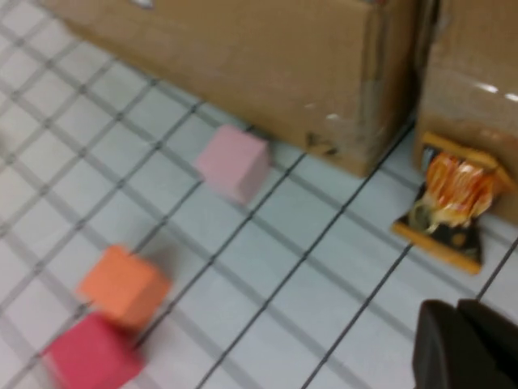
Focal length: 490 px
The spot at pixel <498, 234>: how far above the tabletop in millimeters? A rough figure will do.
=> 0
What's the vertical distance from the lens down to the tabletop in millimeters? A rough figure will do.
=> 301
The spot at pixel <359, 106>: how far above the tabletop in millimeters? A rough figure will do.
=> 94
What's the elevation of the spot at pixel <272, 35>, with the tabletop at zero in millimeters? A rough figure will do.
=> 127
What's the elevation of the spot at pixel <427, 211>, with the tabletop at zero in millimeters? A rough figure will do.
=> 29
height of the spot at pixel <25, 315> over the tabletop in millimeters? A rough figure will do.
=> 0
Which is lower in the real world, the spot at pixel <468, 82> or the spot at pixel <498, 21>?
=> spot at pixel <468, 82>
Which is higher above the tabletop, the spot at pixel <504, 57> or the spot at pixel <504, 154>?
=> spot at pixel <504, 57>
